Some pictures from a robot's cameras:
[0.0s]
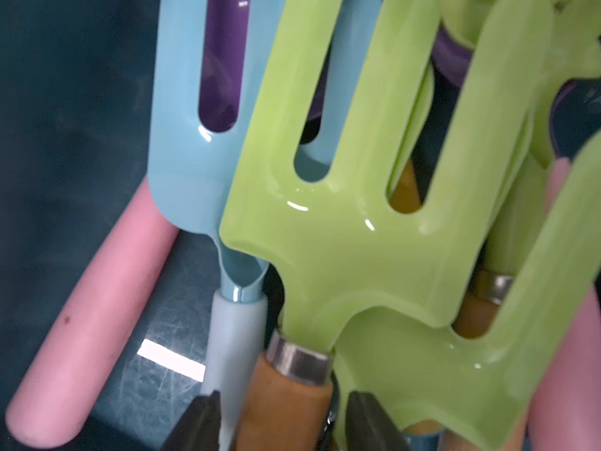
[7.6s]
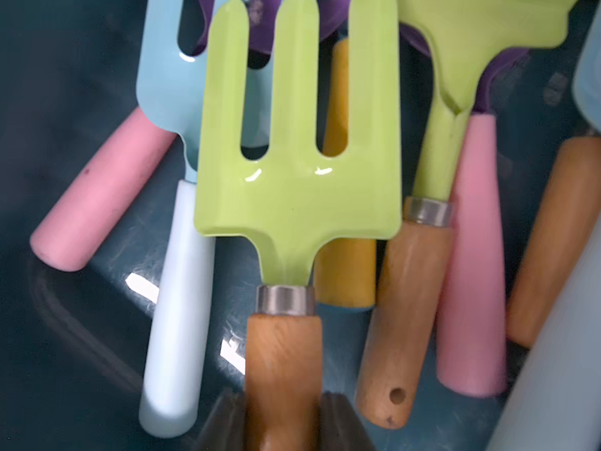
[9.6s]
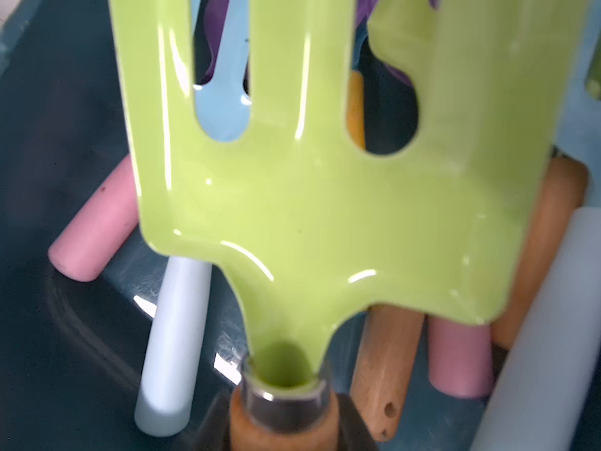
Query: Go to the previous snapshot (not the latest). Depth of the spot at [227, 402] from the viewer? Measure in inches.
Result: Around 3 inches.
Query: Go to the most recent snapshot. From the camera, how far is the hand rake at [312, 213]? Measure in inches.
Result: The camera is 3 inches from the hand rake at [312, 213].
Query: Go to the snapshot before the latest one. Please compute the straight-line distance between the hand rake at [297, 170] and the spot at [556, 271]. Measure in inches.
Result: Best guess: 4 inches.
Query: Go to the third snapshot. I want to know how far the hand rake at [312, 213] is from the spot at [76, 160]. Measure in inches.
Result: ~6 inches
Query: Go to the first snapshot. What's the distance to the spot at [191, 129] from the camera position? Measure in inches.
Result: Estimated at 4 inches.
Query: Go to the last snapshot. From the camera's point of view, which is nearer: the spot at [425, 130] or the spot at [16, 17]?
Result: It's the spot at [425, 130].
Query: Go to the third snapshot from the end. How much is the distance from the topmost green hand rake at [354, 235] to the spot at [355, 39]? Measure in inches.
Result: ~2 inches
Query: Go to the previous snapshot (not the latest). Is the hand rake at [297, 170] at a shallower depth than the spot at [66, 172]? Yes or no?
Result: Yes.
